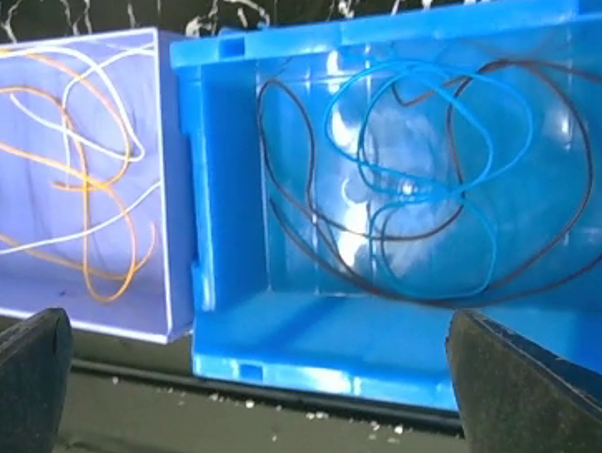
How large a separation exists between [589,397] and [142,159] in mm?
370

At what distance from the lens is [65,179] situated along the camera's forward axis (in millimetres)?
457

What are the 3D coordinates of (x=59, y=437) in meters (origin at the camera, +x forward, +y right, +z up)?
(0.502, -0.192, -0.167)

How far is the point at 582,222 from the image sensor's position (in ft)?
1.070

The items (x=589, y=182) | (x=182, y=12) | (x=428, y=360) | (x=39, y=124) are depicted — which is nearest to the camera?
(x=428, y=360)

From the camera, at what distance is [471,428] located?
136 millimetres

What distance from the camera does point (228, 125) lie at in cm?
36.3

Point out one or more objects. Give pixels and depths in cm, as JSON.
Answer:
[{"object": "blue bin", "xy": [393, 345], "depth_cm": 29.8}]

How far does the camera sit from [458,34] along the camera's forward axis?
9.15 inches

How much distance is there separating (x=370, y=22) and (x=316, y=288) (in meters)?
0.185

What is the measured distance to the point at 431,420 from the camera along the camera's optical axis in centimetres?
37.6

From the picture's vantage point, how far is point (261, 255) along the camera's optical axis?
396mm

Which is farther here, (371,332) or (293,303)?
(293,303)

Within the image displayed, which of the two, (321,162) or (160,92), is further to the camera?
(321,162)

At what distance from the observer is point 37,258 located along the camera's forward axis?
480 millimetres

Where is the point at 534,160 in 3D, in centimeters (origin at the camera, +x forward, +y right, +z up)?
(33.1, 11.6, 3.3)

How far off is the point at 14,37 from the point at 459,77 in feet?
1.057

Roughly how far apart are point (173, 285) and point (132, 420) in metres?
0.167
